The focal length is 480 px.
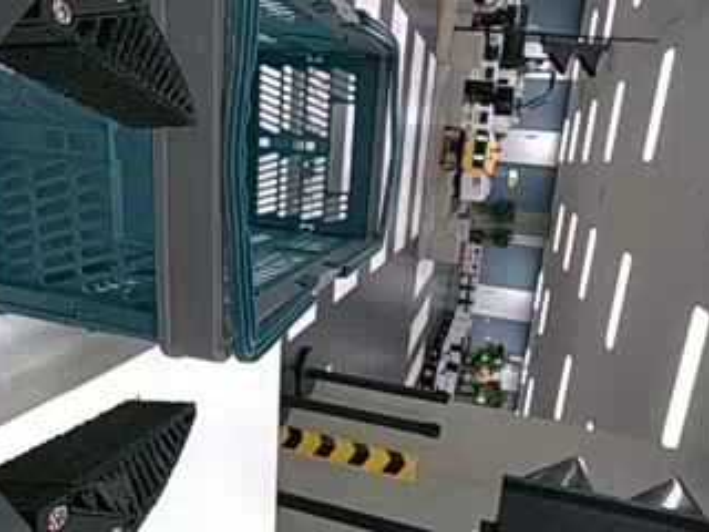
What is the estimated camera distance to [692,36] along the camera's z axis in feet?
15.53

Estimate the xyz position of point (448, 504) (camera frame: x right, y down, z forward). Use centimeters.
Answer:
(48.1, 121.5, 242.3)

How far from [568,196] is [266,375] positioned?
10907mm

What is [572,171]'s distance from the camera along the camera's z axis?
1031.3 cm

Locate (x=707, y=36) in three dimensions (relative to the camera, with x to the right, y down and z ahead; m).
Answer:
(3.348, -2.178, 4.360)

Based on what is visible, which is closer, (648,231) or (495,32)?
(648,231)

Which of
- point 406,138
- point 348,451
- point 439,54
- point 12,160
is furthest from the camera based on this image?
point 439,54

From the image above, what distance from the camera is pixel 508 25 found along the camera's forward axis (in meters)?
7.88

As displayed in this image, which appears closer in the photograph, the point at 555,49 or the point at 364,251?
the point at 364,251

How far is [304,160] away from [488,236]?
11.63 meters

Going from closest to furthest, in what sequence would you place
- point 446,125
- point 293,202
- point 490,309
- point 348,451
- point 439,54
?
1. point 293,202
2. point 348,451
3. point 439,54
4. point 446,125
5. point 490,309

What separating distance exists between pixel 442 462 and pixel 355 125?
93.73 inches

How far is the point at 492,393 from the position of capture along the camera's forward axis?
10.38 m

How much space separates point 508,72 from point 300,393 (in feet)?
26.78

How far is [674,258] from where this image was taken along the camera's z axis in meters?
4.35

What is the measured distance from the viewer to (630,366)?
511.1 cm

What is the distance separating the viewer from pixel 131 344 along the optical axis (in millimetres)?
357

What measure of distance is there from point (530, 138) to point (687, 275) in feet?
25.55

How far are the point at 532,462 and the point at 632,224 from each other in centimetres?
447.8

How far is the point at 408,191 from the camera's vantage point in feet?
17.67

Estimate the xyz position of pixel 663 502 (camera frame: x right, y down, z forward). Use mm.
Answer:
(1090, 834, 1637)

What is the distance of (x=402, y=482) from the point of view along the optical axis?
8.160 ft

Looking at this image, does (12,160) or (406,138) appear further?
(406,138)
